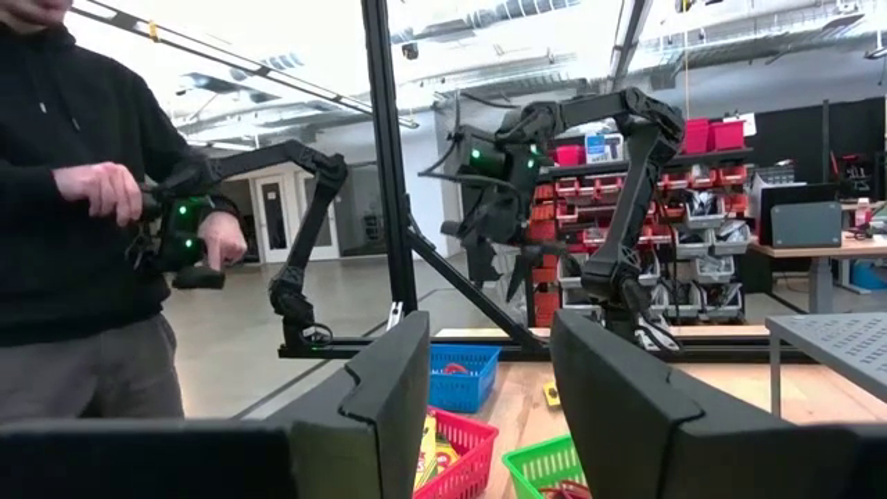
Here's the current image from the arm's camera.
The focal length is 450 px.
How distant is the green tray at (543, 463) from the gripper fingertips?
approx 0.336 meters
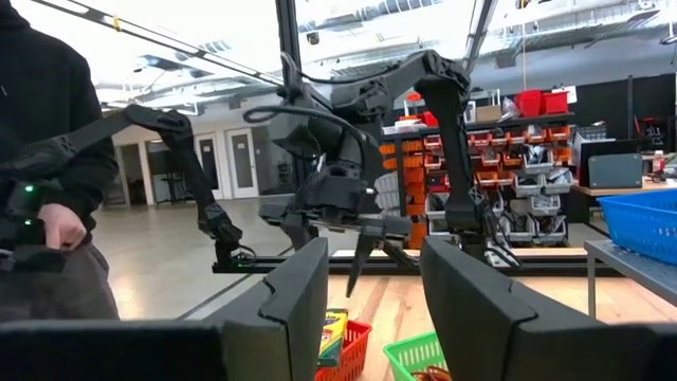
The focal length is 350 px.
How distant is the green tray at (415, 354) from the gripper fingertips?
approx 0.336 meters
